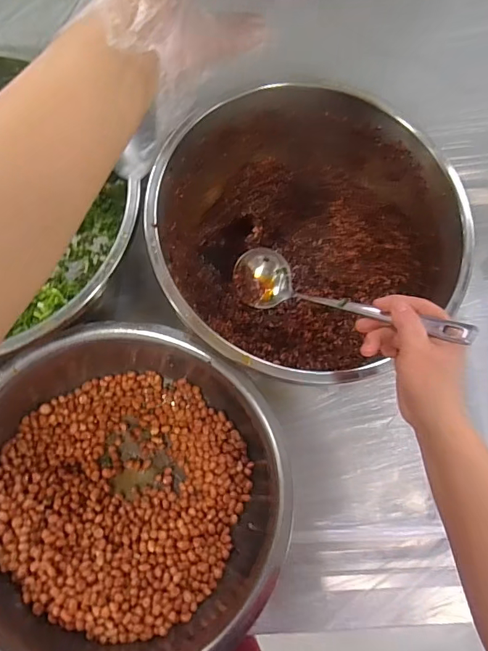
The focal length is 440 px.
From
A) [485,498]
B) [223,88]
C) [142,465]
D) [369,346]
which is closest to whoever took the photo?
[485,498]

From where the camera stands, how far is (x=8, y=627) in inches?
17.58

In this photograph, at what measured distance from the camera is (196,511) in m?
0.51

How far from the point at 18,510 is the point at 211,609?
23.9 cm

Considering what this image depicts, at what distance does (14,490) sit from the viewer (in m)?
0.49

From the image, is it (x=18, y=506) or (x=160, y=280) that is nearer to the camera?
(x=160, y=280)

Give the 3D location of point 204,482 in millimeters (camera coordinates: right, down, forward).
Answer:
(-47, 186, 519)

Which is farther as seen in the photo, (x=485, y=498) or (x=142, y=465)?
(x=142, y=465)

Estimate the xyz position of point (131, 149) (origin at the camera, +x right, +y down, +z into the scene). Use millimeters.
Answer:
(-113, -178, 445)

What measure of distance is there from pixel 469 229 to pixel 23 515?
582 millimetres

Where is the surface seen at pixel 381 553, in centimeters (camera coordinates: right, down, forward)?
(16.7, 27.8, 52.9)

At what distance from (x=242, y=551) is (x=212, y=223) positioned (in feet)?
1.34

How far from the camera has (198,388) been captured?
1.779 ft

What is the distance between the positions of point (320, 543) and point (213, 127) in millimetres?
519

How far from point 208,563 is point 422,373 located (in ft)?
1.07

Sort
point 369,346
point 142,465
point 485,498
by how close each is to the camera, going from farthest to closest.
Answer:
point 142,465
point 369,346
point 485,498

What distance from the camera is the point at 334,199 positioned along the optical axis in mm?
607

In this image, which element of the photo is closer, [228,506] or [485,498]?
[485,498]

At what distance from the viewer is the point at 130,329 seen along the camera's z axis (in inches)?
18.70

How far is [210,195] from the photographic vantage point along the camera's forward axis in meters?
0.59

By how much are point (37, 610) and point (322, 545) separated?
324 mm

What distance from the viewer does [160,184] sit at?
46.3 centimetres

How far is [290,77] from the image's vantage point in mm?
510
